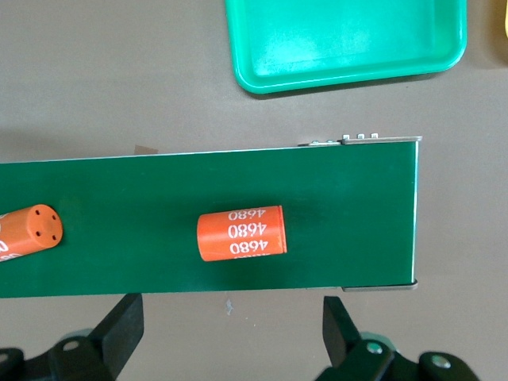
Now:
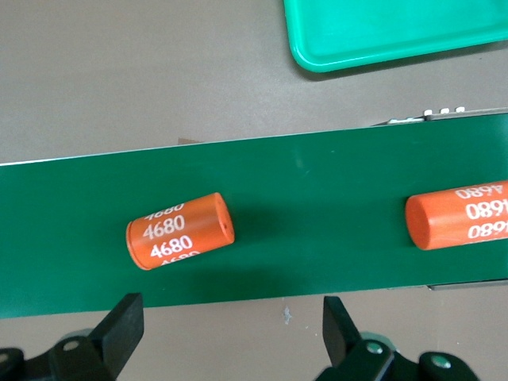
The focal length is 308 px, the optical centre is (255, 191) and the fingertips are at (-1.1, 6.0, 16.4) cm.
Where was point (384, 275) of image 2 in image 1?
[302, 277]
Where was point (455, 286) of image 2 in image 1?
[364, 289]
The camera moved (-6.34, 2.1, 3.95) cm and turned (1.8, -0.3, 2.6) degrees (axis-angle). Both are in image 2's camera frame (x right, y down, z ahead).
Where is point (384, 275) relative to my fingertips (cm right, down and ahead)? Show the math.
Same point in image 1: (302, 277)
Lens distortion: small
With the camera's turn undone = (302, 277) rotated by (-1.8, 0.3, -2.6) degrees = (308, 285)
Disparity in x = 308 − 384 = -76 px
Pixels from centre = 308 − 255 = 53 px
Depth = (focal length × move right − pixels from centre × move ahead) ÷ disparity = (308 × (-6.34) − 53 × 3.95) ÷ (-76) = (-1952.72 − 209.35) ÷ (-76) = -2162.07 ÷ (-76) = 28.4 cm
Right of the camera = (x − centre x) × depth ÷ focal length = (384 − 255) × 28.4 ÷ 308 = 11.9 cm
Down from the camera = (y − centre y) × depth ÷ focal length = (275 − 191) × 28.4 ÷ 308 = 7.7 cm
From the fingertips = (right, down, depth) − fingertips = (11.9, 7.7, 28.4) − (-1.1, 6.0, 16.4) = (13.0, 1.7, 12.0) cm
Would closing now pinch that exact spot? no
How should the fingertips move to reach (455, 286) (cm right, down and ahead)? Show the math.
Same point in image 1: (364, 289)
Lens distortion: small
With the camera's turn undone = (364, 289) rotated by (-1.8, 0.3, -2.6) degrees = (372, 295)
Disparity in x = 372 − 455 = -83 px
Pixels from centre = 372 − 255 = 117 px
Depth = (focal length × move right − pixels from centre × move ahead) ÷ disparity = (308 × (-6.34) − 117 × 3.95) ÷ (-83) = (-1952.72 − 462.15) ÷ (-83) = -2414.87 ÷ (-83) = 29.1 cm
Right of the camera ≈ 19.1 cm
Down from the camera ≈ 9.0 cm
From the fingertips = (right, down, depth) − fingertips = (19.1, 9.0, 29.1) − (-1.1, 6.0, 16.4) = (20.2, 3.0, 12.7) cm
Would closing now pinch that exact spot? no
